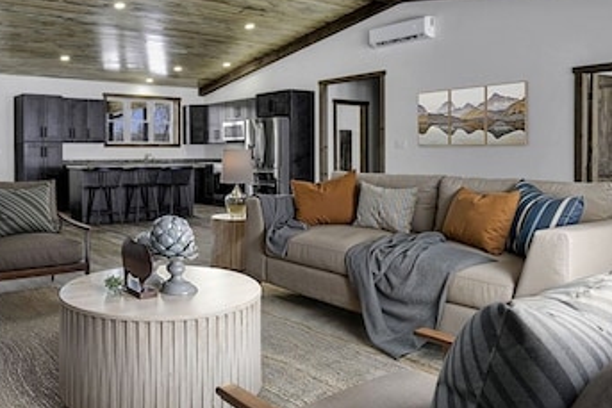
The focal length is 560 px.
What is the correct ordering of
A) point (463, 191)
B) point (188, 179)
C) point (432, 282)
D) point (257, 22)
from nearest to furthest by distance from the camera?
point (432, 282) < point (463, 191) < point (257, 22) < point (188, 179)

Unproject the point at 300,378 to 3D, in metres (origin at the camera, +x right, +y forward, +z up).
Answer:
(-0.05, 2.80, -0.83)

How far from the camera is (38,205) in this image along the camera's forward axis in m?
3.83

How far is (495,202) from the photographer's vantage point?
353 centimetres

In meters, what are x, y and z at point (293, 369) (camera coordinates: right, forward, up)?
(-0.08, 2.90, -0.82)

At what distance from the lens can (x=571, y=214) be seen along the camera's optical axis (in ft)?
10.7

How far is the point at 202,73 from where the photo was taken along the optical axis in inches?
389

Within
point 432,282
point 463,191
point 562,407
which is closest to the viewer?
point 562,407

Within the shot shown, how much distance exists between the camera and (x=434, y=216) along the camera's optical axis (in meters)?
4.08

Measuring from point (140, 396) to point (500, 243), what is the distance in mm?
2228

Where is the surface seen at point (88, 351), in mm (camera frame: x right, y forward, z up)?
(-866, 2160, -589)

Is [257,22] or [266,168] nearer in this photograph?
[257,22]

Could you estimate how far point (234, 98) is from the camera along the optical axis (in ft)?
32.8

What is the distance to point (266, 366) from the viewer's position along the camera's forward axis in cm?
291

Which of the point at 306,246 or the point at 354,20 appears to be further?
the point at 354,20

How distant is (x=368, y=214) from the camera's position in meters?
4.17

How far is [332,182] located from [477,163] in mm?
3038

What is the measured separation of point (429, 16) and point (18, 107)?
259 inches

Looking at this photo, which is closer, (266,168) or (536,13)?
(536,13)

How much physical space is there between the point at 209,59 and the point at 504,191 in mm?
6100

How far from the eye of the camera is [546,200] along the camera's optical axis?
11.1 feet

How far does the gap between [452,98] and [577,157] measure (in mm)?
1428

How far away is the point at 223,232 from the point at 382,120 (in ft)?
12.1
